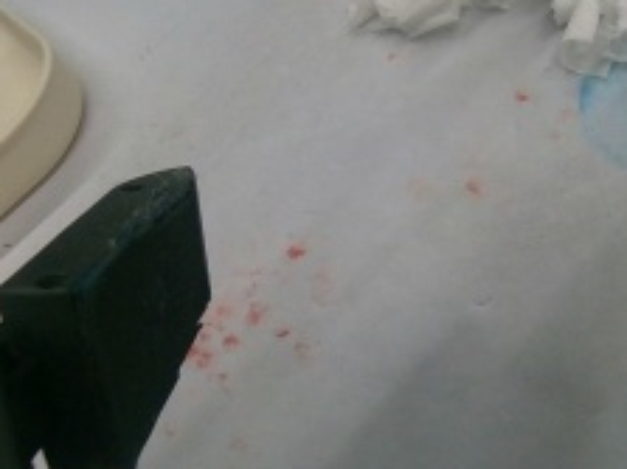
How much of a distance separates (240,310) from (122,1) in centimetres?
15.0

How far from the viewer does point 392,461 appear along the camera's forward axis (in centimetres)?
11.7

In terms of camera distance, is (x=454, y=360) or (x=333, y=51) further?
(x=333, y=51)

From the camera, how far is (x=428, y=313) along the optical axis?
0.425ft

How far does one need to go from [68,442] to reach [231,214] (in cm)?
9.1

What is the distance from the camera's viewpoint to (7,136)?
18.2cm

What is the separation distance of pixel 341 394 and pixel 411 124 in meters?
0.072

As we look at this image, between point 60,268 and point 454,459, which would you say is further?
point 454,459

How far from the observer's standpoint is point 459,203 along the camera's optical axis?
0.140 metres

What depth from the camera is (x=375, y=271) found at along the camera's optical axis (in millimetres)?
140

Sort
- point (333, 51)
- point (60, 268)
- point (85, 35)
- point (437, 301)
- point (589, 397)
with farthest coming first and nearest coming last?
1. point (85, 35)
2. point (333, 51)
3. point (437, 301)
4. point (589, 397)
5. point (60, 268)

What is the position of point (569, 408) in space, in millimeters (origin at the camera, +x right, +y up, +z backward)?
(48, -33, -109)

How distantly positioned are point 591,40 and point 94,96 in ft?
0.515

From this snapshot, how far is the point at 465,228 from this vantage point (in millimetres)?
136

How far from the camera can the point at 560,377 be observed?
11.2cm

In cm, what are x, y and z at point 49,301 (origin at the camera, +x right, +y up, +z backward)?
(-3.0, -0.8, -7.3)

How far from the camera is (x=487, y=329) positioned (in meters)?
0.123

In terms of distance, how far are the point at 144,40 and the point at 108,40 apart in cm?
1.7

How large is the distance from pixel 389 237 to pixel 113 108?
112 millimetres

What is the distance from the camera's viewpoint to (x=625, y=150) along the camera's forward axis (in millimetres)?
131

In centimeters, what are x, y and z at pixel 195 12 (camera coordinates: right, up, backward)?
(-4.0, 7.7, -21.8)

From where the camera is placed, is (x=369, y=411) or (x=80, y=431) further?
(x=369, y=411)

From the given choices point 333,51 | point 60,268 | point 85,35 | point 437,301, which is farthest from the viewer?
point 85,35
